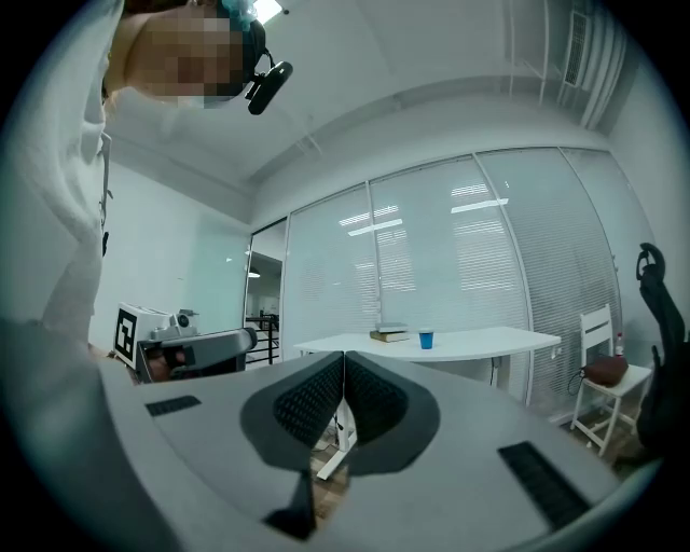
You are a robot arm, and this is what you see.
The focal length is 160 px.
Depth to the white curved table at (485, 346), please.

approximately 0.494 metres

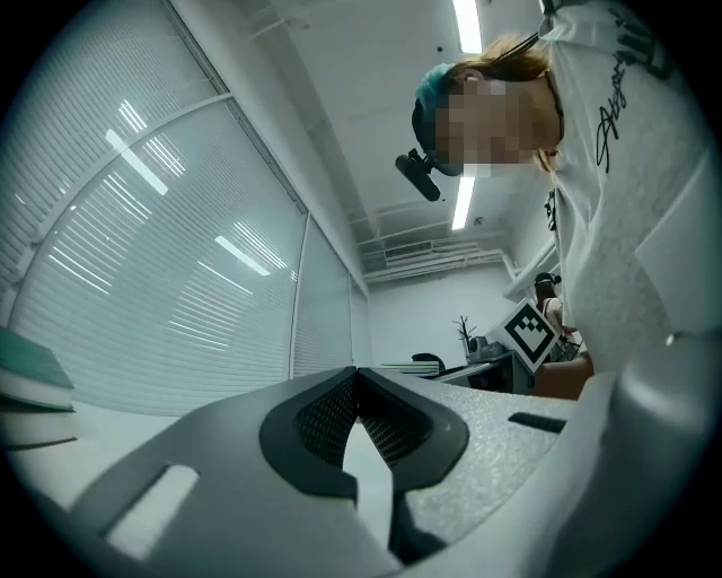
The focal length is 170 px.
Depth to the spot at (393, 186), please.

approximately 2.380 metres

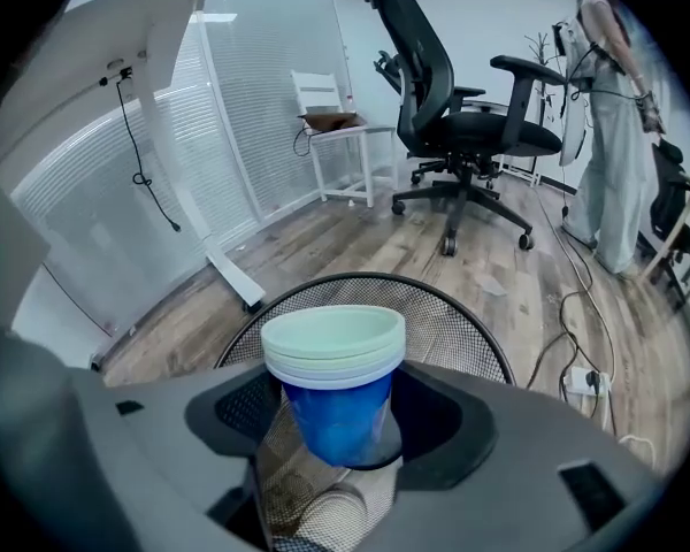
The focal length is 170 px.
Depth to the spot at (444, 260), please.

approximately 0.548 metres

